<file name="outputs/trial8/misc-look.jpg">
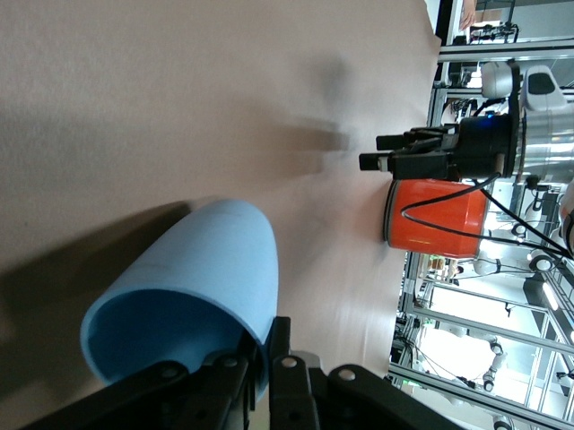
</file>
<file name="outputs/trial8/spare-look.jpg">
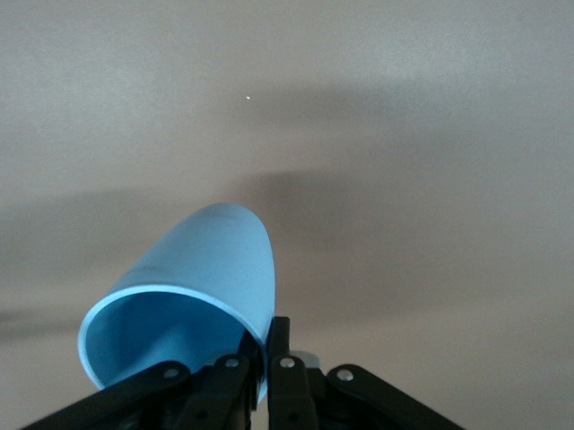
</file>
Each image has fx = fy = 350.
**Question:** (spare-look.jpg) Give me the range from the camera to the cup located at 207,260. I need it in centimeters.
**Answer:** Around 13.8 centimeters.

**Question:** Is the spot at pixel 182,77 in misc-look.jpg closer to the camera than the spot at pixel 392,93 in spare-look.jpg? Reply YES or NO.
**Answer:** YES.

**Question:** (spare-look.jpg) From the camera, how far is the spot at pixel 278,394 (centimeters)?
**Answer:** Around 9.5 centimeters.

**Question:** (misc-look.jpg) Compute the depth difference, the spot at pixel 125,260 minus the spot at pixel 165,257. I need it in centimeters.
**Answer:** Around 4.5 centimeters.

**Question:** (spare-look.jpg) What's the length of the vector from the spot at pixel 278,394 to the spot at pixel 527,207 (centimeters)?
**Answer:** Around 42.6 centimeters.

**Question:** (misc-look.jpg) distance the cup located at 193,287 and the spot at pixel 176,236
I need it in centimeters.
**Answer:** Around 3.8 centimeters.

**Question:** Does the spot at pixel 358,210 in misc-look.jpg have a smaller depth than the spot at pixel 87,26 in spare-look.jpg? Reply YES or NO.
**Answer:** NO.

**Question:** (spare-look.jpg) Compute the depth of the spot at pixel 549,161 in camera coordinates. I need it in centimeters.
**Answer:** Around 39.1 centimeters.

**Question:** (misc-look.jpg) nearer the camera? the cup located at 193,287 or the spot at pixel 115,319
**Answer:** The cup located at 193,287.

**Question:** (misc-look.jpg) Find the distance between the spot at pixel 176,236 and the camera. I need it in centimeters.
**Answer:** Around 15.2 centimeters.

